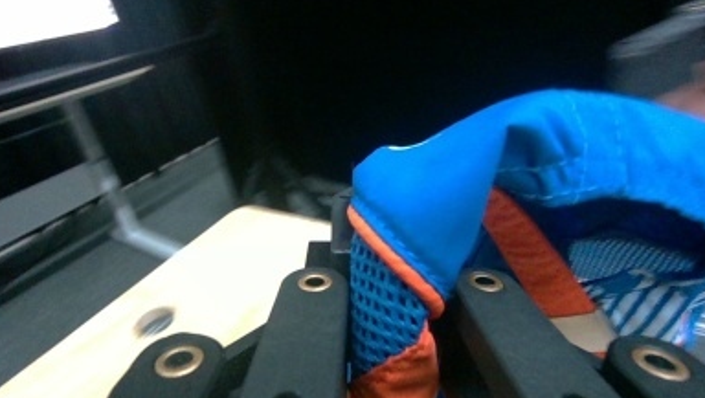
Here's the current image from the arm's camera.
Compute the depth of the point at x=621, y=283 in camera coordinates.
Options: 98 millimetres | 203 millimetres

98 millimetres

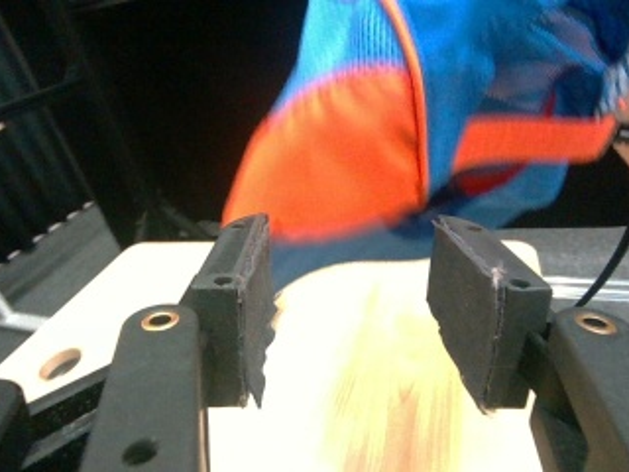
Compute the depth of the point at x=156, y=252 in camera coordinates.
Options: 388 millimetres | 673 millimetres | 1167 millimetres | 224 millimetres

673 millimetres

